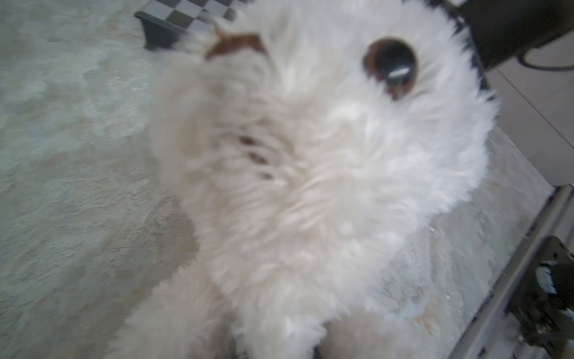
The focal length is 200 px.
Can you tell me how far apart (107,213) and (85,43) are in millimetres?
216

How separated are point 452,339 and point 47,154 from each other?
472mm

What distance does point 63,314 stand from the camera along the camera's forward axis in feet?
0.501

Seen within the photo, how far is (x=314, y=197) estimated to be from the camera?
5.4 centimetres

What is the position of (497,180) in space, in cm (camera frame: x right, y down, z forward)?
(42.9, -2.0, 39.0)

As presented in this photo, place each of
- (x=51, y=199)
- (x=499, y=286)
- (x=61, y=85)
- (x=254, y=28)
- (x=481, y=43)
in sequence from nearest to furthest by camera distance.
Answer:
1. (x=254, y=28)
2. (x=481, y=43)
3. (x=51, y=199)
4. (x=61, y=85)
5. (x=499, y=286)

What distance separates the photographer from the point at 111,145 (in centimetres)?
21.0

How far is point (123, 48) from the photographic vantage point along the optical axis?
261 mm

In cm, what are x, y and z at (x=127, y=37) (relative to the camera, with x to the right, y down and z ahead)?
(-20.1, -19.5, 27.0)

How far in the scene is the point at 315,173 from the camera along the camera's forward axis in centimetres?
5.3

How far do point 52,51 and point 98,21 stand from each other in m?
0.071

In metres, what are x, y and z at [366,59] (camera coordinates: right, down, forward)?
(0.024, -0.034, 0.055)

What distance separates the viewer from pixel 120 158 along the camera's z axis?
8.20 inches

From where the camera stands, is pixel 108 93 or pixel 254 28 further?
pixel 108 93

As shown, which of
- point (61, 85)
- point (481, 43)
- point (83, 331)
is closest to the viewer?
point (481, 43)

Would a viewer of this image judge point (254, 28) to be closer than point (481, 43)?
Yes

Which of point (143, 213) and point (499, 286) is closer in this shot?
point (143, 213)

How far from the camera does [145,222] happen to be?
192 millimetres

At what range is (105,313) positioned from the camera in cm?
16.0

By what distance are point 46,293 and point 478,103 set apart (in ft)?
0.925

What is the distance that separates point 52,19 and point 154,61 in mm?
123

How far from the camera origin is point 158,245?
0.188 m

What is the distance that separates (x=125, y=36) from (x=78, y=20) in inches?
2.13
